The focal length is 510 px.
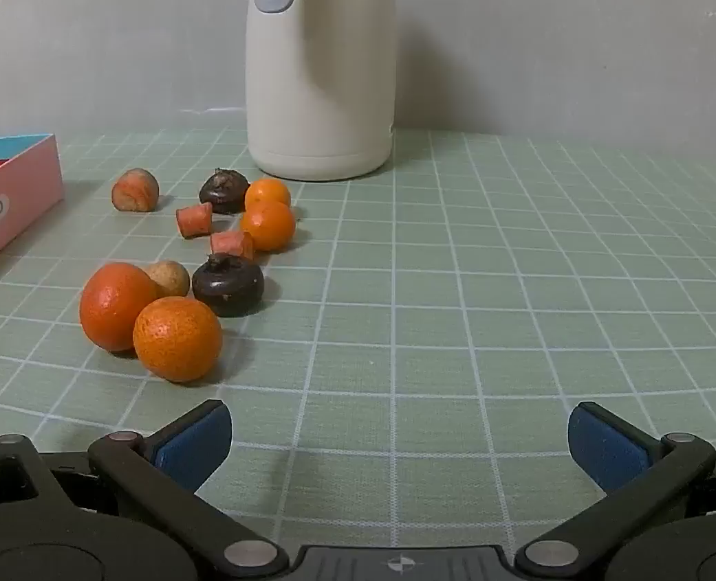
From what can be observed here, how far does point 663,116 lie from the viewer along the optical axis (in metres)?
0.526

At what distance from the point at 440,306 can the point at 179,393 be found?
137 mm

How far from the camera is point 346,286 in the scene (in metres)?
0.279

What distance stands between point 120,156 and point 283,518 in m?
0.443

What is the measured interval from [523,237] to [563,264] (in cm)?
3.9

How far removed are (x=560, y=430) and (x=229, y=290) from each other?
0.165 metres

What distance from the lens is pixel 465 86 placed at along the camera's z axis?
539 millimetres

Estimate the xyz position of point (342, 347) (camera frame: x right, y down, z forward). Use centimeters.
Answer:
(-0.7, 2.6, 23.5)

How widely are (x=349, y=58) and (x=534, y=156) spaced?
237mm

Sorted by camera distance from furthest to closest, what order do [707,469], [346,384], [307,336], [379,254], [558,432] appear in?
1. [379,254]
2. [307,336]
3. [346,384]
4. [558,432]
5. [707,469]

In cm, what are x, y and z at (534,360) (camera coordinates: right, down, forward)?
(8.2, 3.3, 22.7)

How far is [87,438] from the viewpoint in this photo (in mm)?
179

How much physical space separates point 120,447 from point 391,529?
102 millimetres

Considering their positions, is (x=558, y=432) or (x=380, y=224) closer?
(x=558, y=432)

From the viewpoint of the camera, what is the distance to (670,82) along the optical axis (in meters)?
0.502

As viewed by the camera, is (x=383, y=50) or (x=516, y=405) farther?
(x=383, y=50)

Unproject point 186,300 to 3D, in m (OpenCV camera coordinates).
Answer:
(-0.073, 0.004, 0.208)

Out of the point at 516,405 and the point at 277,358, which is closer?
the point at 516,405

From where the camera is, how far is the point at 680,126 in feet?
1.732

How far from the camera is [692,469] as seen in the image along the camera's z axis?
2.71 inches

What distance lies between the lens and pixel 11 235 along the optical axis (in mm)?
320

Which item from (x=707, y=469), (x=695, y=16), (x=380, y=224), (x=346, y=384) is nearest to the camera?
(x=707, y=469)

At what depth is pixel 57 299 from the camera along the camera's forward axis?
0.263 metres
